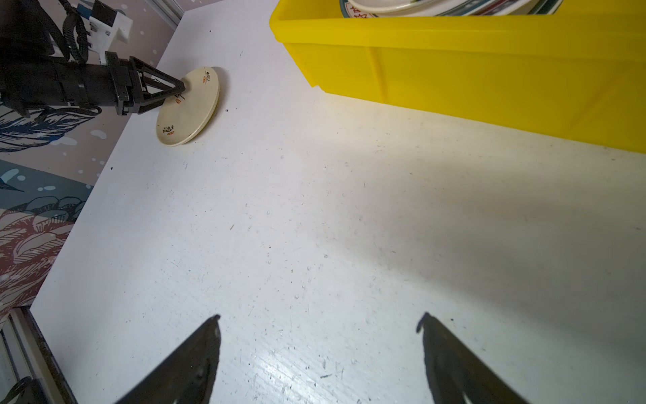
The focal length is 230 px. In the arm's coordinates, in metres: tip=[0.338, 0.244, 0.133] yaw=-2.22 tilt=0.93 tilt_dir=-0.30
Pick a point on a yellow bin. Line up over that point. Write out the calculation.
Yellow bin: pixel (550, 74)
Where the gripper would land: (379, 314)
Offset right in the image ≈ 0.127 m
Offset up in the image ≈ 0.129 m
Image right, in the arm's axes = (cos(yaw), sin(yaw)) = (cos(-2.22), sin(-2.22)) = (-0.605, -0.797)
Image up, in the arm's axes = (-sin(yaw), cos(yaw)) = (0.797, -0.605)
Move = offset right · image right + offset up · image up = 0.127 · (-0.605, -0.797) + 0.129 · (0.797, -0.605) = (0.026, -0.179) m
New position = tip + move = (0.338, 0.244) + (0.026, -0.179) = (0.364, 0.065) m
Distance to move = √(0.026² + (-0.179)²) = 0.181 m
Lined up already (within 0.02 m)? 0.181 ≥ 0.02, so no
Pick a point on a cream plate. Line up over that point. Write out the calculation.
Cream plate: pixel (187, 111)
Where the gripper would land: (379, 314)
Offset right in the image ≈ -0.318 m
Offset up in the image ≈ 0.303 m
Image right, in the arm's axes = (cos(yaw), sin(yaw)) = (cos(-2.22), sin(-2.22)) = (-0.605, -0.797)
Image up, in the arm's axes = (-sin(yaw), cos(yaw)) = (0.797, -0.605)
Move = offset right · image right + offset up · image up = -0.318 · (-0.605, -0.797) + 0.303 · (0.797, -0.605) = (0.434, 0.070) m
New position = tip + move = (0.338, 0.244) + (0.434, 0.070) = (0.772, 0.314) m
Distance to move = √(0.434² + 0.070²) = 0.440 m
Lined up already (within 0.02 m)? 0.440 ≥ 0.02, so no
